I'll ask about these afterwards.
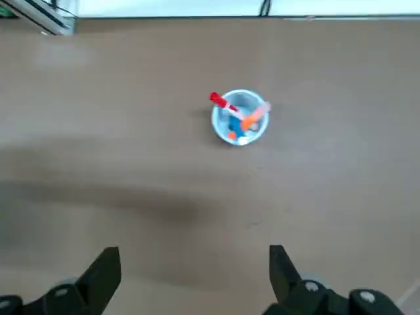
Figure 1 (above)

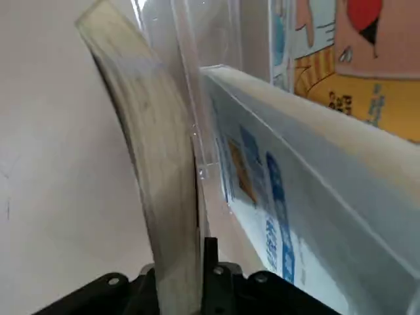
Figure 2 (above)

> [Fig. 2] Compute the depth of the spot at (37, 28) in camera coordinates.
The depth is 286 mm.
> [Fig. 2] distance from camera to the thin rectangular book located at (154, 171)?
About 83 mm from the camera.
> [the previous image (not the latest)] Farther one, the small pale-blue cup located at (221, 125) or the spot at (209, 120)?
I think the spot at (209, 120).
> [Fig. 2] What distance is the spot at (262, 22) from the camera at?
307 mm from the camera.
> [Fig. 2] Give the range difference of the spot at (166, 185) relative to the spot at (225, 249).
That's about -449 mm.
